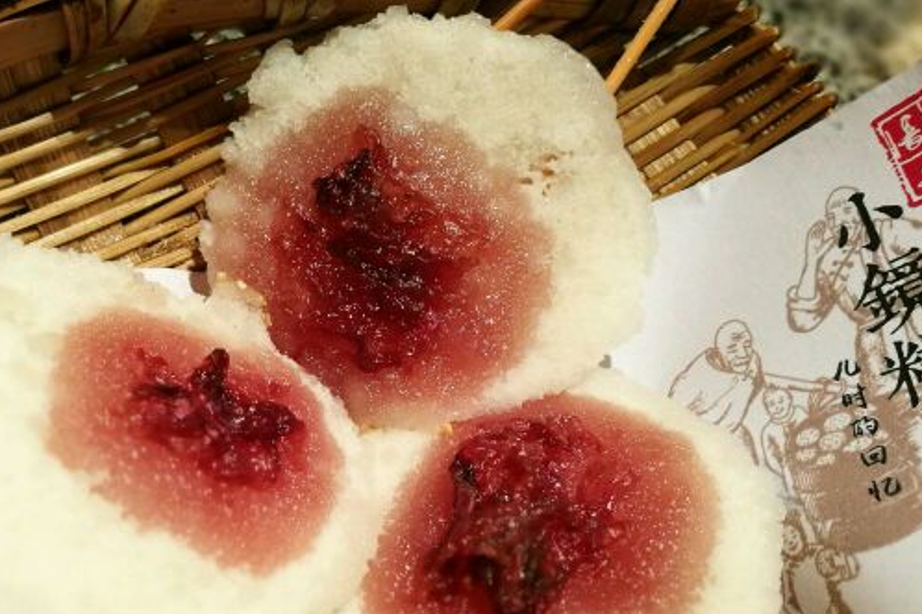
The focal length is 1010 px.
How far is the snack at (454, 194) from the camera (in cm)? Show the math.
Endpoints: (200, 240), (654, 240)
Physical size: about 8.0 cm
Size in the image = 654 - 200 = 454 px
Depth = focal length * physical size / size in the image = 1010 * 8.0 / 454 = 17.8 cm
